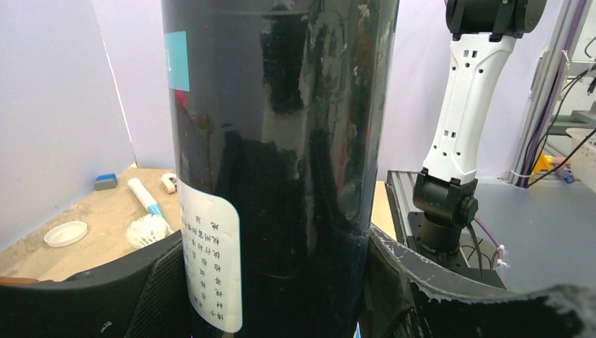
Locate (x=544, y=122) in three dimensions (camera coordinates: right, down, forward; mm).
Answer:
(544, -110, 671)

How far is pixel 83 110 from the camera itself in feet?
2.295

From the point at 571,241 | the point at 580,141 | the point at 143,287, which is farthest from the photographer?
the point at 580,141

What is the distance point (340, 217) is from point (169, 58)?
0.185 ft

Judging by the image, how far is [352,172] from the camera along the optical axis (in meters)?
0.075

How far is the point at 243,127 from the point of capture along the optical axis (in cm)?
6.5

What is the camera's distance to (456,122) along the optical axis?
1.332ft

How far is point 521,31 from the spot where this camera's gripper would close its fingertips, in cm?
37.6

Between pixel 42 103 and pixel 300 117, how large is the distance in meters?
0.761

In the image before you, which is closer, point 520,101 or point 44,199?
point 44,199

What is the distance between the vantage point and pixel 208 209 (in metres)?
0.075

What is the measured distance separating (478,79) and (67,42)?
0.803m

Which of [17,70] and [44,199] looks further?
[44,199]

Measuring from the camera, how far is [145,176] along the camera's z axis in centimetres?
79.2

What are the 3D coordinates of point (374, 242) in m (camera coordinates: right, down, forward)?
(0.025, 0.024, 0.104)

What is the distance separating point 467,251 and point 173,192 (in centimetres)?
62.1

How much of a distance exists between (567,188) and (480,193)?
215 millimetres

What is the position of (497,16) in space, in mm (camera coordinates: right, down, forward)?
(227, -180, 348)

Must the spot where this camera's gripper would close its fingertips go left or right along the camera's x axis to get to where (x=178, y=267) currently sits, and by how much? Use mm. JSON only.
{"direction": "left", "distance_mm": 35}

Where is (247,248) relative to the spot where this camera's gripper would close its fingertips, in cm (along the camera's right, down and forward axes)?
(-0.6, -0.6, -7.3)

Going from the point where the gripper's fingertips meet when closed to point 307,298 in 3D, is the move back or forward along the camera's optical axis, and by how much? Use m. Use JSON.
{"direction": "back", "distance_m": 0.066}

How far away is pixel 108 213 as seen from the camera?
25.22 inches

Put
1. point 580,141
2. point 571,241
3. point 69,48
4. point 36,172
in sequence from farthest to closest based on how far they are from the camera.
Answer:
point 580,141, point 69,48, point 36,172, point 571,241

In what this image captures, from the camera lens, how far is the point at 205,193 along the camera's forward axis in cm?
7.3

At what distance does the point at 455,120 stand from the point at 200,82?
1.362 ft

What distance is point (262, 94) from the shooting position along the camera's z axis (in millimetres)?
62

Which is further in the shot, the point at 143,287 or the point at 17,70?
the point at 17,70
